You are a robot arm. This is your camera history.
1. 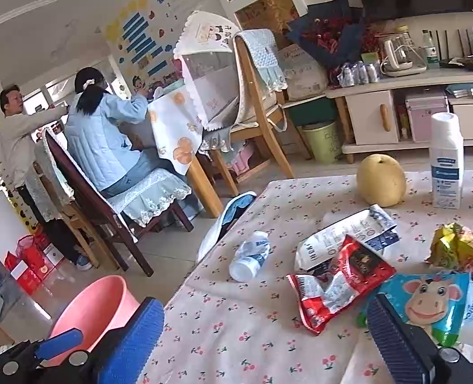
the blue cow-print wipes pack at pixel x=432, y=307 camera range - 183 mm
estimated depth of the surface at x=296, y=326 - 281 mm
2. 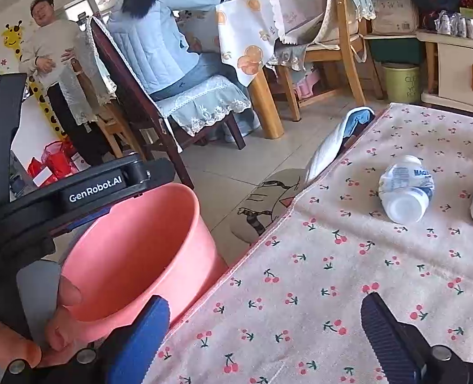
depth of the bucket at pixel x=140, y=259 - 403 mm
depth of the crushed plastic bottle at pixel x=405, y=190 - 217 mm
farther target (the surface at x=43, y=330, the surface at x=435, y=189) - the surface at x=435, y=189
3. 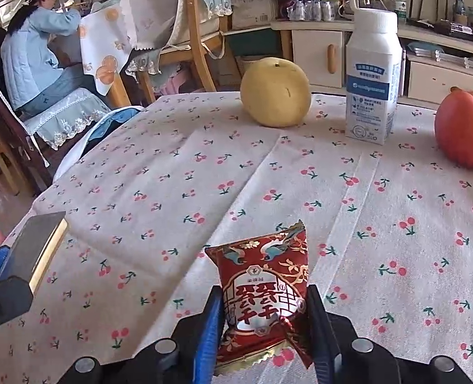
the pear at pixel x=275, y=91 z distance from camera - 272 mm
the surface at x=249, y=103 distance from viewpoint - 295 mm
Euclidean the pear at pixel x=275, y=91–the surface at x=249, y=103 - 35 mm
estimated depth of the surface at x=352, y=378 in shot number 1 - 195 mm
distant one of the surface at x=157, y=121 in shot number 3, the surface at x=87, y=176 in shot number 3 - the surface at x=157, y=121 in shot number 3
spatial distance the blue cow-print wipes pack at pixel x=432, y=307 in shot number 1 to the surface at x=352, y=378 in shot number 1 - 100 mm
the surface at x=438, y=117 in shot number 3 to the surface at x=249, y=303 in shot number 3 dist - 251 mm
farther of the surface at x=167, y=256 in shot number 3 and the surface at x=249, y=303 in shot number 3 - the surface at x=167, y=256 in shot number 3
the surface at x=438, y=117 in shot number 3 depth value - 211 mm
